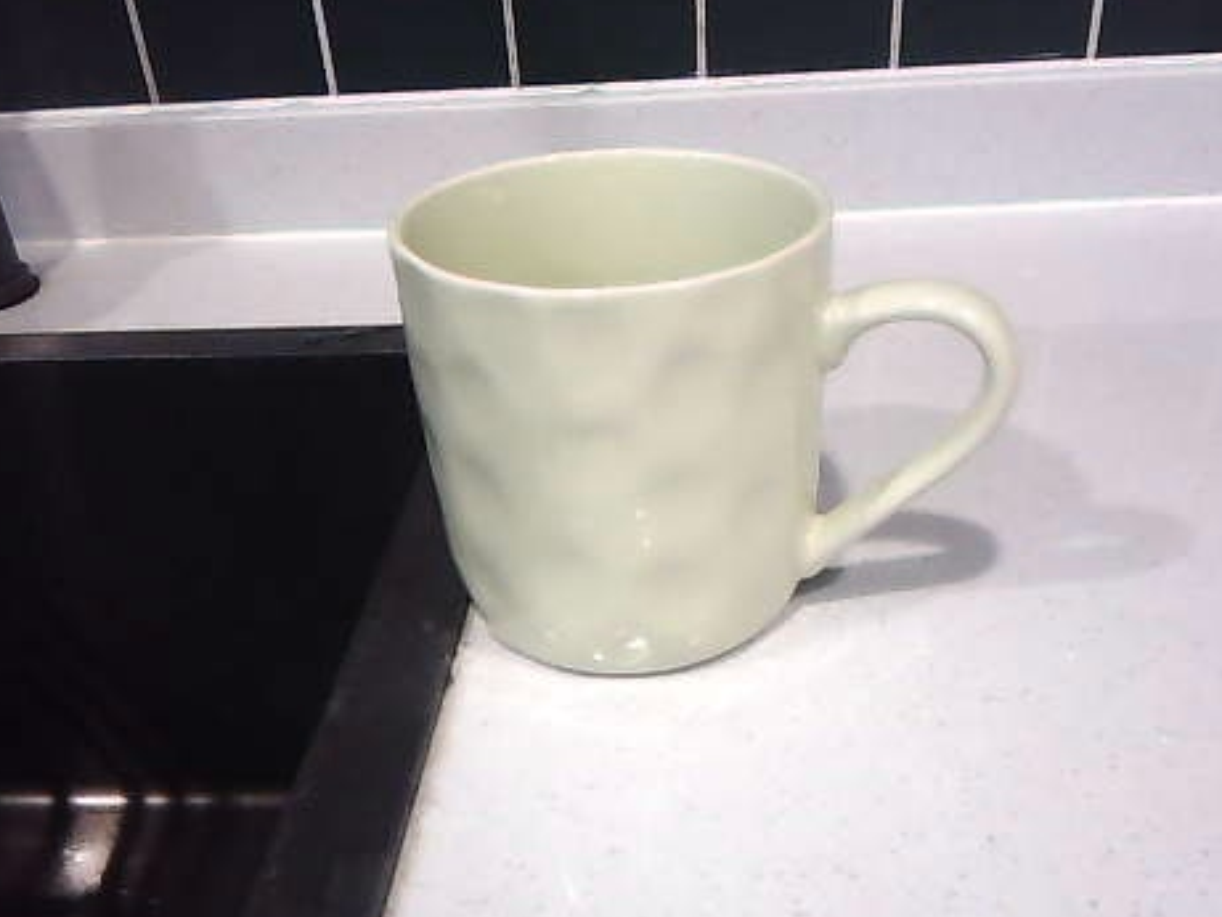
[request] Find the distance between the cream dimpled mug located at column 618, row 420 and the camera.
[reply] It's roughly 22.5 centimeters from the lens.
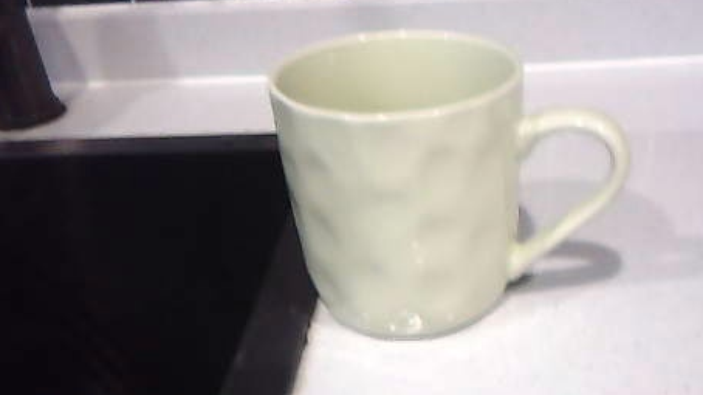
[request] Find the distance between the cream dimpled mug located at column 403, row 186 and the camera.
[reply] It's roughly 22.6 centimeters from the lens.
